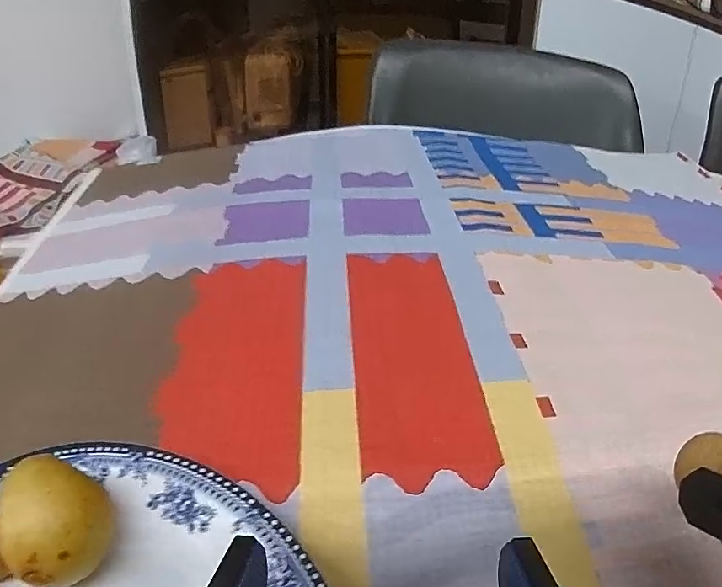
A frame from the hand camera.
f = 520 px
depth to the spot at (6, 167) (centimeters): 117
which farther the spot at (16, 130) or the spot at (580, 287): spot at (16, 130)
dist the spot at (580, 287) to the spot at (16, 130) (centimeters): 163
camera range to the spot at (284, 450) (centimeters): 21
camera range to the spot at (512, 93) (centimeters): 59
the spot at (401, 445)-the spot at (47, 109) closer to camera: spot at (401, 445)
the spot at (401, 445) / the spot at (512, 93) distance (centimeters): 52
